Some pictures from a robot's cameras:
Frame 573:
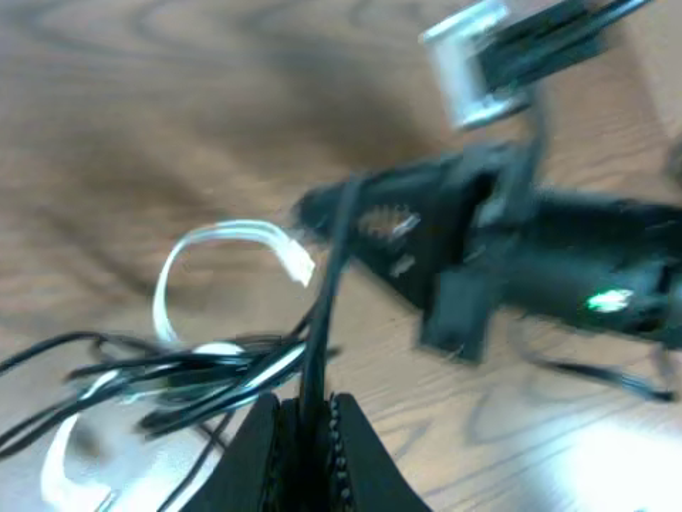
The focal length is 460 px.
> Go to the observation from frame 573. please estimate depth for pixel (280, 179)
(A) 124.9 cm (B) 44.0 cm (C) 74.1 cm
B
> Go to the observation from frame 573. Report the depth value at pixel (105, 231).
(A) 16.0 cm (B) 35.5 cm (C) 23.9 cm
B
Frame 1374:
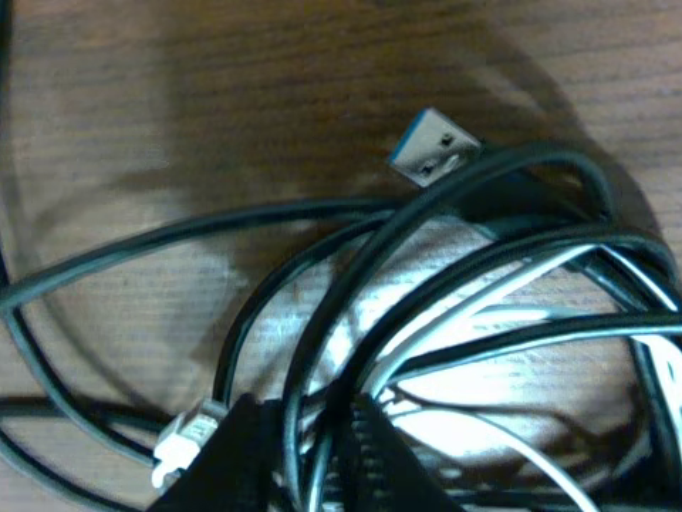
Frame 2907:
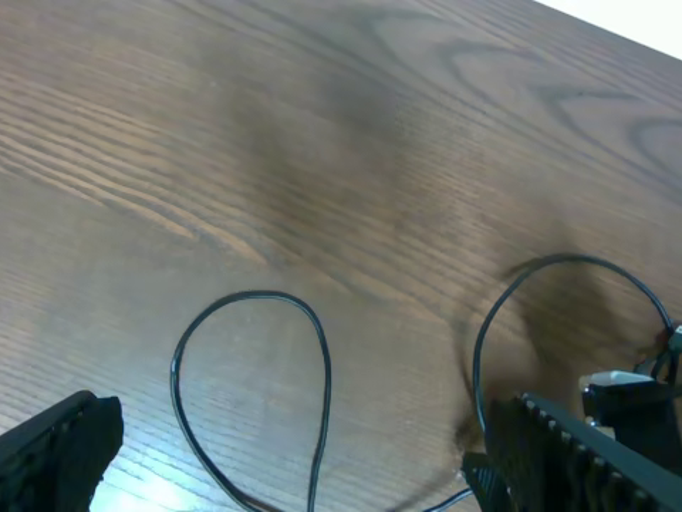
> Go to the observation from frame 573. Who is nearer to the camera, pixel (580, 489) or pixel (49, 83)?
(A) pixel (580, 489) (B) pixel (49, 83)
B
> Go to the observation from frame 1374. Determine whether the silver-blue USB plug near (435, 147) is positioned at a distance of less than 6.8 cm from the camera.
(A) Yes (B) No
B
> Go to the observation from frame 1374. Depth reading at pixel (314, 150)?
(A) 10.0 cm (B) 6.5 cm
A
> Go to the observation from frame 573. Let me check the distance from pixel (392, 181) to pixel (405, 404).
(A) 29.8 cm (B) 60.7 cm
A
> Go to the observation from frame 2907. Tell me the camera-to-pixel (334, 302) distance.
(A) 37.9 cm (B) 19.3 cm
A
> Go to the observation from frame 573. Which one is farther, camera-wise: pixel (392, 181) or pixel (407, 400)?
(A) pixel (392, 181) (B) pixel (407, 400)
B
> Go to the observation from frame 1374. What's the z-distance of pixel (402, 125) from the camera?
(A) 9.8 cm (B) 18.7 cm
A
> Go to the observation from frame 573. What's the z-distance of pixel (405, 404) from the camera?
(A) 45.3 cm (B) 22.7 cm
A
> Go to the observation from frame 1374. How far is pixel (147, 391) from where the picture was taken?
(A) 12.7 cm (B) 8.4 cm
A
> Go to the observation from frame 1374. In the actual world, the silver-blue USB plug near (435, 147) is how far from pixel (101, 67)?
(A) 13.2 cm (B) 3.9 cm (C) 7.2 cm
C
